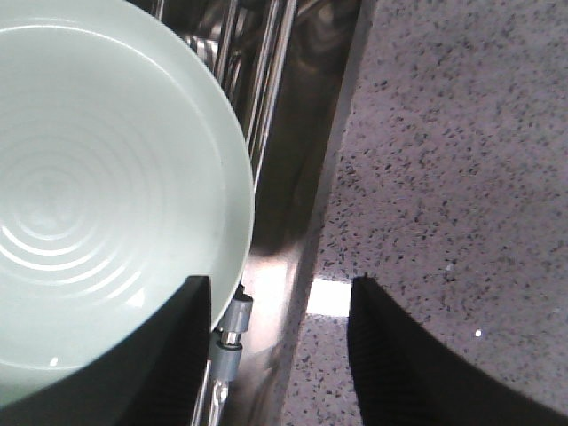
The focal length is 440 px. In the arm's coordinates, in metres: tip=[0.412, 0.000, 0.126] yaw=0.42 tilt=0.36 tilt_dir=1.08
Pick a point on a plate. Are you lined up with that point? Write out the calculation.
Plate: at (127, 186)
Going straight down, the gripper lands at: (234, 246)
Offset right in the picture ≈ -0.044 m
Offset up in the picture ≈ 0.023 m
Picture right, in the arm's axes = (cos(yaw), sin(yaw)) = (cos(0.42), sin(0.42)) = (0.913, 0.408)
Picture up, in the arm's axes = (-sin(yaw), cos(yaw)) = (-0.408, 0.913)
Move = offset right × picture right + offset up × picture up = -0.044 × (0.913, 0.408) + 0.023 × (-0.408, 0.913) = (-0.050, 0.003) m
Goal = tip + move = (0.412, 0.000) + (-0.050, 0.003) = (0.362, 0.003) m
Distance to move = √((-0.050)² + 0.003²) = 0.050 m
Lined up (within 0.02 m)? 0.050 ≥ 0.02, so no
